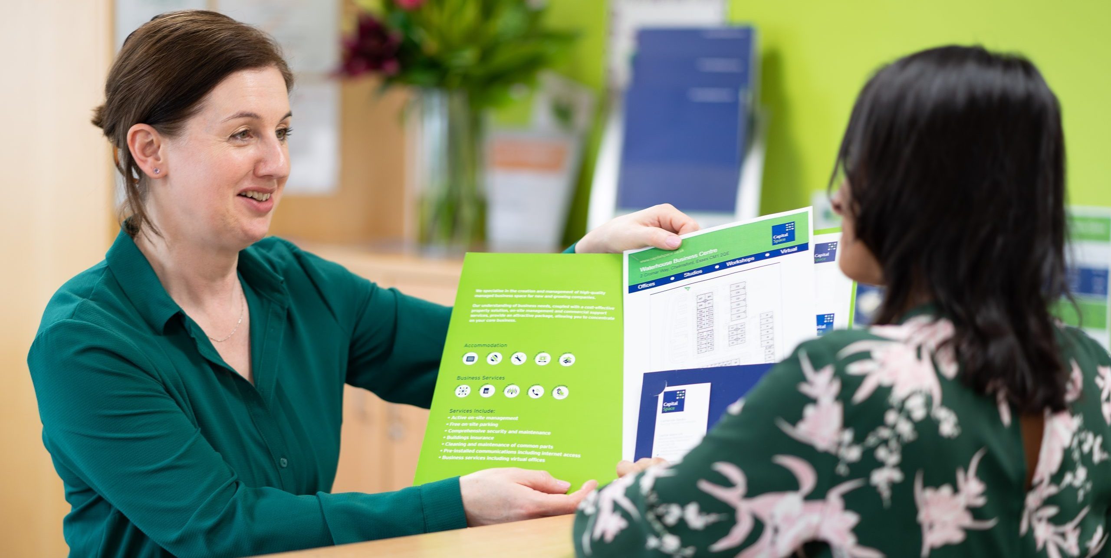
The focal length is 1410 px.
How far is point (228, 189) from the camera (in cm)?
167.0
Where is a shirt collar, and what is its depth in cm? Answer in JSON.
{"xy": [158, 295], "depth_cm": 161.2}
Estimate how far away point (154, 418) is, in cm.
150.4
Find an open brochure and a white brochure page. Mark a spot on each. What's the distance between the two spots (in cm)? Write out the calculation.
Open brochure: at (622, 345), depth ≈ 159.7 cm
White brochure page: at (717, 303), depth ≈ 155.9 cm
Difference across the image ≈ 11.4 cm
Depth difference = 159.7 − 155.9 = 3.8 cm
Total distance = √(difference across the image² + depth difference²) = √(11.4² + 3.8²) = 12.0 cm
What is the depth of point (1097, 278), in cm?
211.5
